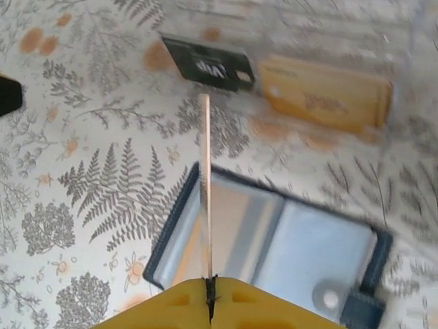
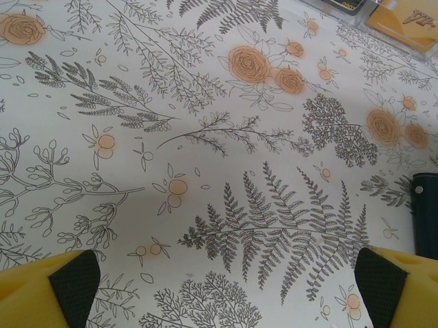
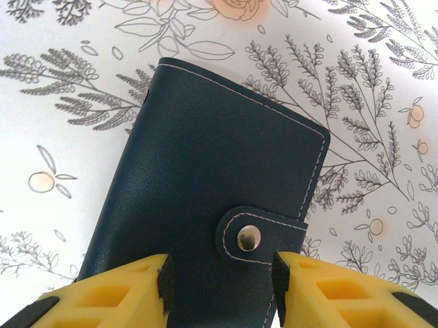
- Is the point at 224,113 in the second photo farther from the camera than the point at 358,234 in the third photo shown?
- Yes
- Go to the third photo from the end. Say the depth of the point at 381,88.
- 9.3 in
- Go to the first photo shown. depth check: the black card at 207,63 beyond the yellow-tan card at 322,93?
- Yes
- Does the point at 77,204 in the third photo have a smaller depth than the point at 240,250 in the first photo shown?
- Yes
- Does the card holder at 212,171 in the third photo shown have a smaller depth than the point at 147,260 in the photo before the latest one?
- Yes
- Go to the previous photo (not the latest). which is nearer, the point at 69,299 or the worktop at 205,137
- The point at 69,299
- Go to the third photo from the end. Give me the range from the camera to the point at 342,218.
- 10.4 in
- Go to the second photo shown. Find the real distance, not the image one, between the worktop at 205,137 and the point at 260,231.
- 3.2 in
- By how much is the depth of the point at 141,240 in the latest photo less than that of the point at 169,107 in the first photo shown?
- 10.8 in
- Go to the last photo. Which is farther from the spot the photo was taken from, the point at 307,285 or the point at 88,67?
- The point at 88,67
